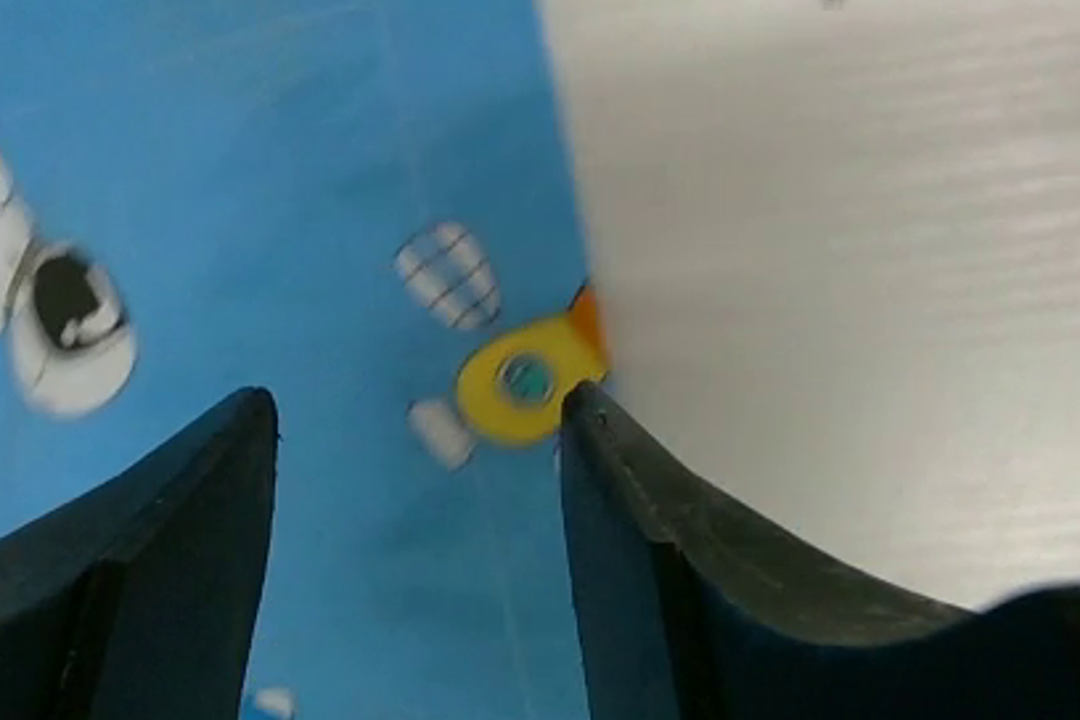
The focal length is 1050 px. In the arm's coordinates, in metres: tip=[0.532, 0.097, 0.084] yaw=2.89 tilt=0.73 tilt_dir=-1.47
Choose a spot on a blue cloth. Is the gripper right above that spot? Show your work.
Blue cloth: at (263, 80)
Going straight down, the gripper lands at: (504, 326)
Error right in the picture ≈ -0.046 m
Error up in the picture ≈ 0.046 m
Picture right, in the arm's axes = (cos(yaw), sin(yaw)) = (cos(2.89), sin(2.89)) = (-0.969, 0.249)
Picture up, in the arm's axes = (-sin(yaw), cos(yaw)) = (-0.249, -0.969)
Move = error right × picture right + error up × picture up = -0.046 × (-0.969, 0.249) + 0.046 × (-0.249, -0.969) = (0.033, -0.056) m
New position = tip + move = (0.532, 0.097) + (0.033, -0.056) = (0.565, 0.041) m
Length of the move = √(0.033² + (-0.056)²) = 0.065 m
Lined up (within 0.02 m)? 0.065 ≥ 0.02, so no
